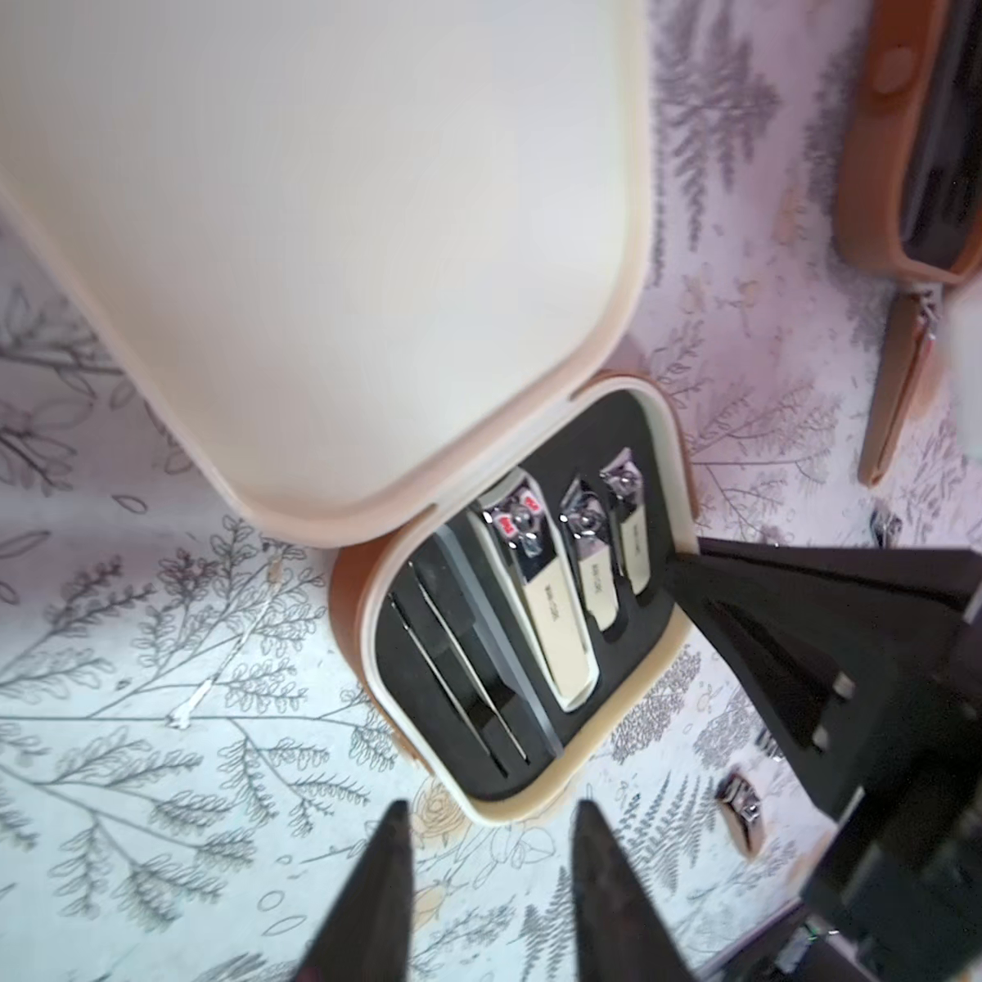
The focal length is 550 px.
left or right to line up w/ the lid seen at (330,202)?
Going by the photo, left.
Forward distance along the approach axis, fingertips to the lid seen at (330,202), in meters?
About 0.037 meters, forward only.
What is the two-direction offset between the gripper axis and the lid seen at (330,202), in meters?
Shift 0.027 meters to the left and 0.089 meters up.
